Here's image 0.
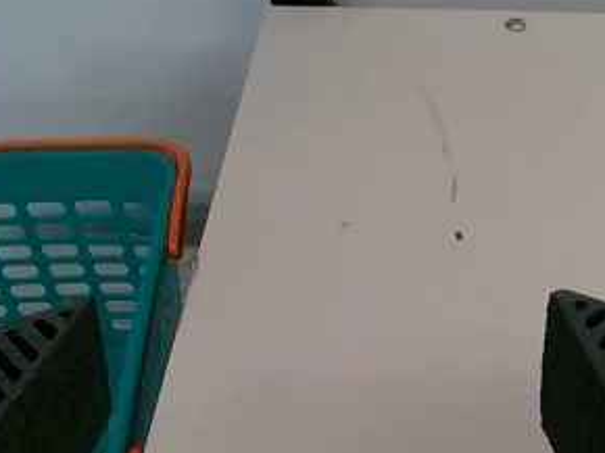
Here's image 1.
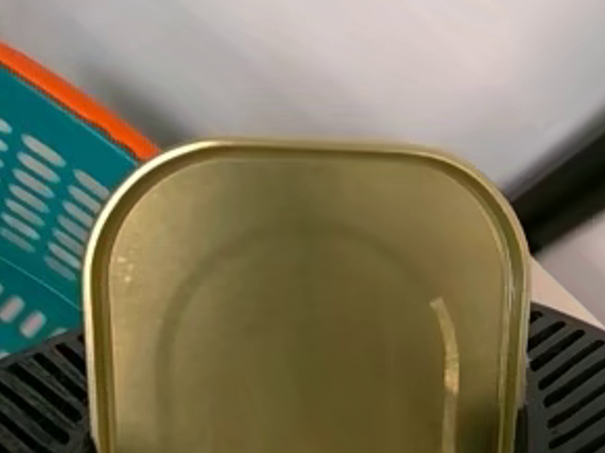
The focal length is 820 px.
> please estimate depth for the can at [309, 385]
103 mm
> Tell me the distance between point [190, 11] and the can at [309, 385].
501 mm
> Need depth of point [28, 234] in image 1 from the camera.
571 mm
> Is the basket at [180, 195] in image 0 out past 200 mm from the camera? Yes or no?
yes
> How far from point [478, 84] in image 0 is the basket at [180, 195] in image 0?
185 mm
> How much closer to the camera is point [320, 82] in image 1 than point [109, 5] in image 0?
90 mm
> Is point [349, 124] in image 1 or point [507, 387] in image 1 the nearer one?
point [507, 387] in image 1
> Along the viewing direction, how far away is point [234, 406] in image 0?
334 mm
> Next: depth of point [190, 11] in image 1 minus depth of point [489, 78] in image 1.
108 mm
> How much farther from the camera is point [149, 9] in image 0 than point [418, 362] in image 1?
522 mm
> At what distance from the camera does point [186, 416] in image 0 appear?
332 mm
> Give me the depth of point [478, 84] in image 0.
483 mm
